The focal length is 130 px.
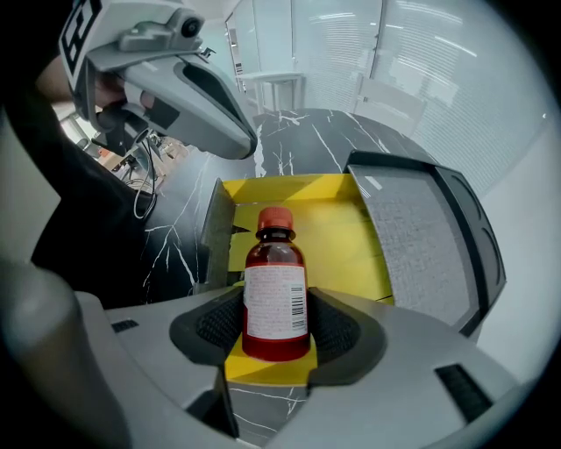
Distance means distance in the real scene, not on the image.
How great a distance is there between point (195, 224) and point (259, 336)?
17.5cm

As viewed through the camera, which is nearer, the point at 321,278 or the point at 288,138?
the point at 321,278

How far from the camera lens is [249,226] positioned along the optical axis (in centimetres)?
17.3

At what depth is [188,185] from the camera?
0.22 meters

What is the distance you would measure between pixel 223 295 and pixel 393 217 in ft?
0.50

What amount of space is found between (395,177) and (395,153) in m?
0.24

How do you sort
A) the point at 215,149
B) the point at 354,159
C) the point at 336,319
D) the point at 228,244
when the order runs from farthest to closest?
the point at 228,244 > the point at 354,159 > the point at 215,149 > the point at 336,319

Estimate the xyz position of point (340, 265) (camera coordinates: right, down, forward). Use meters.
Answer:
(0.070, 0.049, 0.142)

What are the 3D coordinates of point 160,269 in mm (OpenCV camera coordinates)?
(-171, 66, 146)

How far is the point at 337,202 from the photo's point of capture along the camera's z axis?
0.18 m

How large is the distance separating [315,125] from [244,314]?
0.42 m

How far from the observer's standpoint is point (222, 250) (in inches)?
5.56

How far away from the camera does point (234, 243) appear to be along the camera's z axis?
163 mm

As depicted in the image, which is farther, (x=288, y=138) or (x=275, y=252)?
(x=288, y=138)

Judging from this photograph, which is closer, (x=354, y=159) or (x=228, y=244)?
(x=354, y=159)

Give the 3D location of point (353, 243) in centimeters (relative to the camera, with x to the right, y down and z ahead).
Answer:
(9.2, 2.5, 15.2)

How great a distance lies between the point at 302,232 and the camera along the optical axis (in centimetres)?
16.4

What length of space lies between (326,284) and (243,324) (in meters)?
0.10

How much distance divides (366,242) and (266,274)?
5.48 inches

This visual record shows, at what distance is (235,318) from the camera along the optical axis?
74 millimetres

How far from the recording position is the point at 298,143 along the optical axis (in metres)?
0.26

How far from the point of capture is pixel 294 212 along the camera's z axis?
0.18 m

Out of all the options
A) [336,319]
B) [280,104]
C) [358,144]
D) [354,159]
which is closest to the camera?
[336,319]
